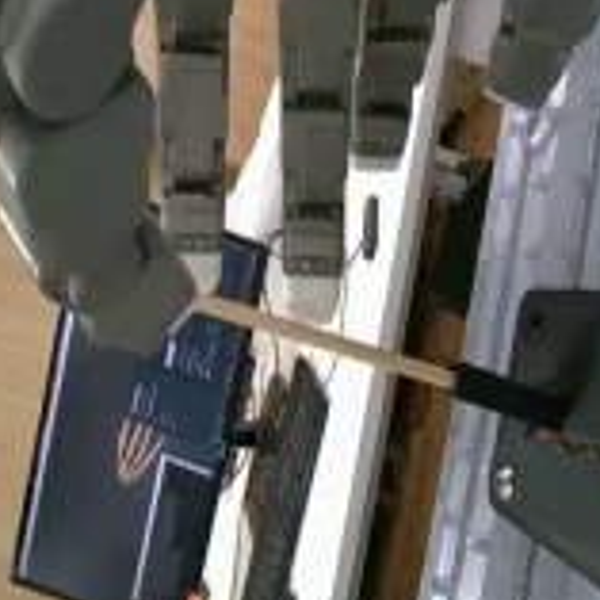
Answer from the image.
farthest of the spot at x=192, y=445 and the spot at x=559, y=483 ... spot at x=192, y=445
farthest of the spot at x=483, y=548 and the spot at x=231, y=460 ... spot at x=231, y=460
farthest of the spot at x=529, y=456 and the spot at x=418, y=410 ... spot at x=418, y=410
the spot at x=498, y=280 depth (from camera) (inches) ... 10.2
Euclidean the spot at x=559, y=483–the spot at x=418, y=410 (inches) ... 71.7
